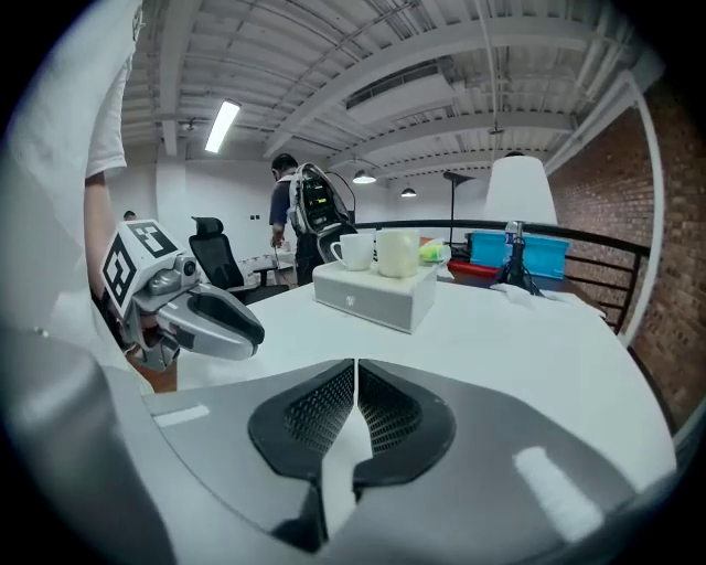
**What's the distance from my viewpoint to the spot at pixel (425, 202)?**
4.82 m

**distance from camera to the spot at pixel (480, 172)?**
3.68 m

**How far is the spot at pixel (412, 343) from where the picture was taken?**
0.23 m

